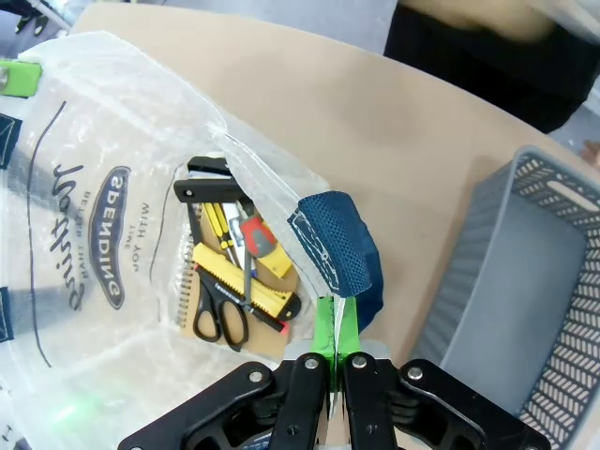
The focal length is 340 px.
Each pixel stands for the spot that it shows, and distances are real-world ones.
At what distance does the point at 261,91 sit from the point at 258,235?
0.186 m

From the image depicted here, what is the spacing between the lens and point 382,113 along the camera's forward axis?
371mm

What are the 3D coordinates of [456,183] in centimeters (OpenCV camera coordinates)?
(17.1, -5.5, 35.8)

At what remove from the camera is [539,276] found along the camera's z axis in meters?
0.320

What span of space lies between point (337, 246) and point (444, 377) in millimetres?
58

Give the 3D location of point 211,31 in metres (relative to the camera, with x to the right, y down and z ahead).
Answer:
(-0.128, -0.276, 0.400)

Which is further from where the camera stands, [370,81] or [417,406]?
[370,81]

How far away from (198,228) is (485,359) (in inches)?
13.54

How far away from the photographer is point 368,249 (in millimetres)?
129

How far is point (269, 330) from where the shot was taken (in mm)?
358

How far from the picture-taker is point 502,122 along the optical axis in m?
0.353

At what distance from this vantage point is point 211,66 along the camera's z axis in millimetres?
395

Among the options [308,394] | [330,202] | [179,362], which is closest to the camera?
[308,394]

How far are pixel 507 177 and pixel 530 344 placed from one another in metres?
0.208

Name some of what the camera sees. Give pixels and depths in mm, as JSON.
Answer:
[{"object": "navy handle", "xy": [337, 248], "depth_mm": 121}]

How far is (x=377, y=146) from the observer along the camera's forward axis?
0.369 meters

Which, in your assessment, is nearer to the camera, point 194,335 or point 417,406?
point 417,406

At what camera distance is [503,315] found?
1.057 feet
